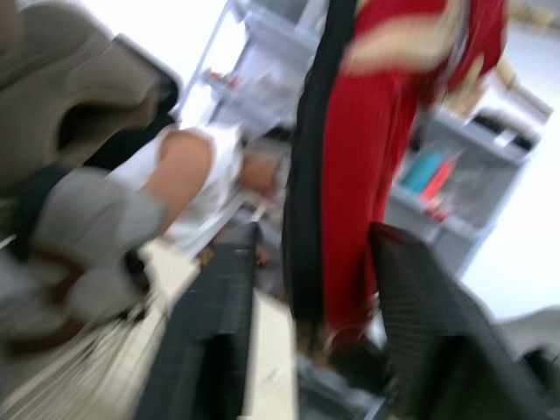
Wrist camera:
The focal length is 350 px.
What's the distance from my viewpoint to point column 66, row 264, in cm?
16.9 cm.
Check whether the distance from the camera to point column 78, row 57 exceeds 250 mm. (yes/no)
No.
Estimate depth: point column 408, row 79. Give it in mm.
101 mm.
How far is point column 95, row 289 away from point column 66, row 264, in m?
0.018 m.
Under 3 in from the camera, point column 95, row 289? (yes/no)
No.
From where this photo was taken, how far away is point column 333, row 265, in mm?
88 mm.
